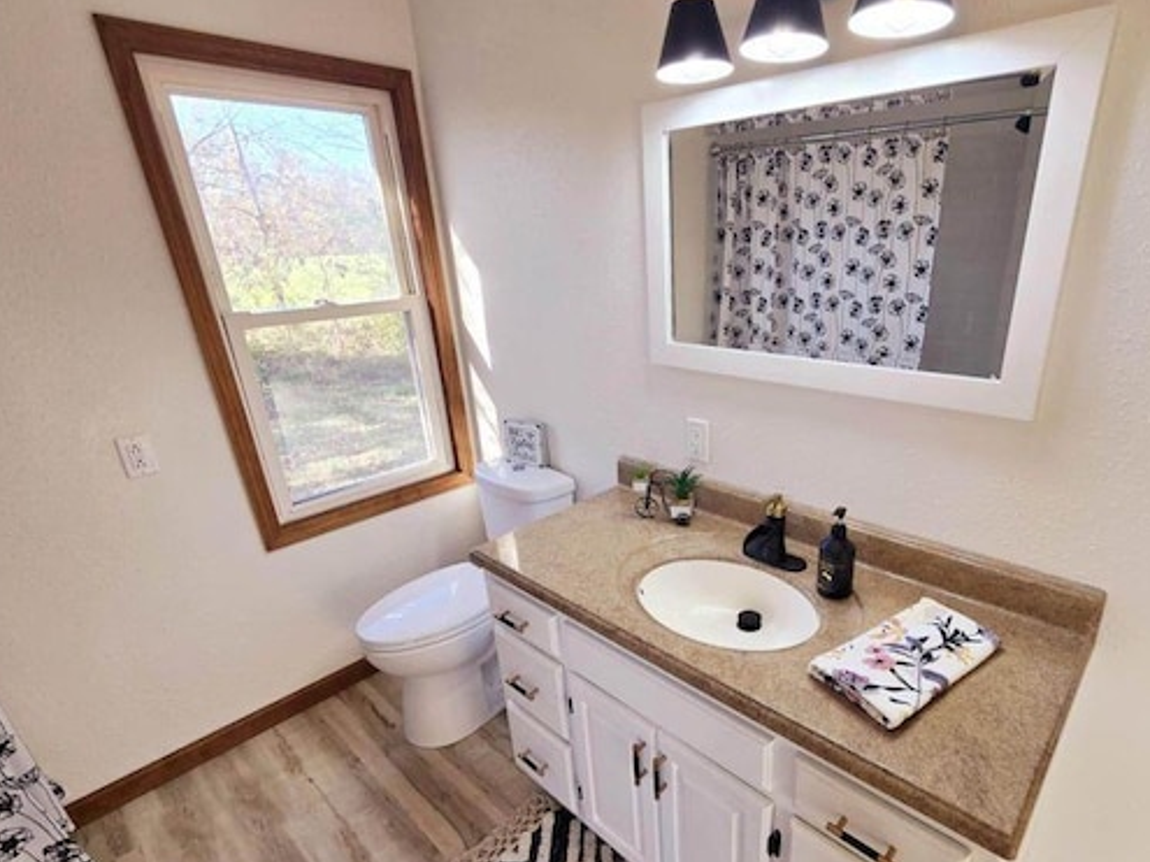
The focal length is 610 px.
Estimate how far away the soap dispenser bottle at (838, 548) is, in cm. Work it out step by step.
Opposite edges: (840, 506), (833, 601)
Physical size ≈ 18.6 cm
Apparent size = sqrt((840 - 833)^2 + (601 - 506)^2) = 95 px
Distance from the camera = focal length * physical size / apparent size = 610 * 18.6 / 95 = 119.4 cm
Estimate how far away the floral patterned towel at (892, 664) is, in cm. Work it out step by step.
Opposite edges: (808, 672), (998, 640)
Physical size ≈ 31.1 cm
Apparent size = sqrt((998 - 808)^2 + (672 - 640)^2) = 193 px
Distance from the camera = focal length * physical size / apparent size = 610 * 31.1 / 193 = 98.3 cm
